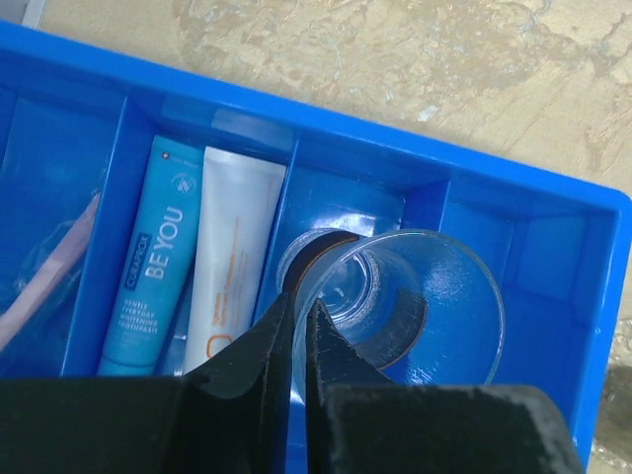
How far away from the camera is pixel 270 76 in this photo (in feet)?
0.81

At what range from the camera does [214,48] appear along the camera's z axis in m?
0.24

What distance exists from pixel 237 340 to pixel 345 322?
107mm

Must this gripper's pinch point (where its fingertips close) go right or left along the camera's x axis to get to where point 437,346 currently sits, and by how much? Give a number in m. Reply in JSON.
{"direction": "right", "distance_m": 0.056}

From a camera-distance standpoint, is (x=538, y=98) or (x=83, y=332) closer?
(x=83, y=332)

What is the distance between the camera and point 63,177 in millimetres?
226

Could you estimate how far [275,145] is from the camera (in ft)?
0.67

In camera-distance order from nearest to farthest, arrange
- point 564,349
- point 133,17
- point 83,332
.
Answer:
point 83,332
point 564,349
point 133,17

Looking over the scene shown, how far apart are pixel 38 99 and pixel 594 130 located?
14.62 inches

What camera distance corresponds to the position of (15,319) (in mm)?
175

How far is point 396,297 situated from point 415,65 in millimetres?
171

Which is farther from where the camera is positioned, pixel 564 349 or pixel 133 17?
pixel 133 17

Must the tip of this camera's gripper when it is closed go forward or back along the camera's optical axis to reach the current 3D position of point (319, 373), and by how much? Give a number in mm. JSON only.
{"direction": "back", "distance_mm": 73}

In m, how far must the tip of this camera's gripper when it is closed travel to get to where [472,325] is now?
0.07

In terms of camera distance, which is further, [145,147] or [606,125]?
[606,125]

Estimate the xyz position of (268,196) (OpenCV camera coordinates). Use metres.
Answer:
(-0.032, -0.026, 0.229)

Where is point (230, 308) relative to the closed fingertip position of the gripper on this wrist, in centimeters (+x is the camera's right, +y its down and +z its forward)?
(-4.3, 1.4, 6.5)

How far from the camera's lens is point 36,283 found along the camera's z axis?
0.18 meters

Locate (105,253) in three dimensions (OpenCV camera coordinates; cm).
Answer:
(-10.7, 0.7, 18.9)

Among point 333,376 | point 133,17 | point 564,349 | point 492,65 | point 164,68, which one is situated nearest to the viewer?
point 333,376

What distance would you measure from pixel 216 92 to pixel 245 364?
0.12 meters

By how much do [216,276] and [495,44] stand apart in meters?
0.25

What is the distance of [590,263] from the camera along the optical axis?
20.0 centimetres

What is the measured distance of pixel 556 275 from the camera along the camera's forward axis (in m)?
0.22

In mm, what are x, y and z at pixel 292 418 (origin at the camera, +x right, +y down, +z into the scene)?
(-19, 115, 248)

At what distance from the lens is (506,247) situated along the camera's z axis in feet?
0.88
